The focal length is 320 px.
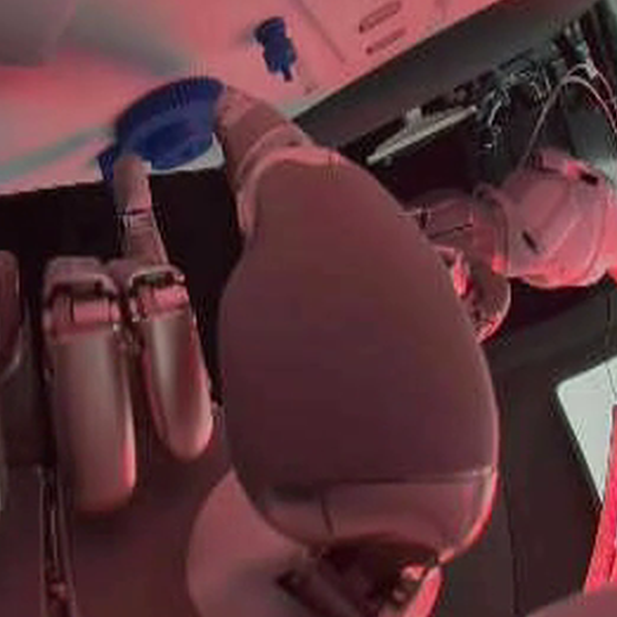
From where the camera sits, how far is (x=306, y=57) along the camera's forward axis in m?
0.150

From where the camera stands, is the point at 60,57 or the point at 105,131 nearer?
the point at 60,57

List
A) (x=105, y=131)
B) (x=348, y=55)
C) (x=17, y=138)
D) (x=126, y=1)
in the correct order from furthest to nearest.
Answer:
(x=348, y=55) → (x=105, y=131) → (x=17, y=138) → (x=126, y=1)

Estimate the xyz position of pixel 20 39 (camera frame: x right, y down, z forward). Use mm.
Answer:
(-71, -53, 44)

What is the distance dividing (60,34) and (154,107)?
0.058 metres

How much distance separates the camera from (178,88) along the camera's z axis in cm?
11.2

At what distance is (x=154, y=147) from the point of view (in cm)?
12.9

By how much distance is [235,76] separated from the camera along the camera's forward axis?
13.5 cm

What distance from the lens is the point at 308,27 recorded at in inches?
4.77

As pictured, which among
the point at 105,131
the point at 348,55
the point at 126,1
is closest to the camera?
the point at 126,1

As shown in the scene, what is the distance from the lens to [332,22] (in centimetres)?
11.4

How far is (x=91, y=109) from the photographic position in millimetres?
95

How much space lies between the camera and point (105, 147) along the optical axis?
0.432ft

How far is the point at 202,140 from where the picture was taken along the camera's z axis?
14.5 cm

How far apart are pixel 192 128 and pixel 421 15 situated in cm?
14.0

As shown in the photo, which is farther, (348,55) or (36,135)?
(348,55)

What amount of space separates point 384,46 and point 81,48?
17.0cm

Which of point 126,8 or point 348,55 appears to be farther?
point 348,55

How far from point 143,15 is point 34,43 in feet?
0.109

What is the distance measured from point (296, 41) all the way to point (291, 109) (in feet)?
0.369

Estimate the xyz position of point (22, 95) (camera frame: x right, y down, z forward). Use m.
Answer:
(-0.089, -0.052, 0.063)

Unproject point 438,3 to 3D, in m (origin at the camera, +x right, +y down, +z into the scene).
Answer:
(0.081, -0.124, 0.138)

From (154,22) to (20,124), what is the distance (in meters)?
0.061
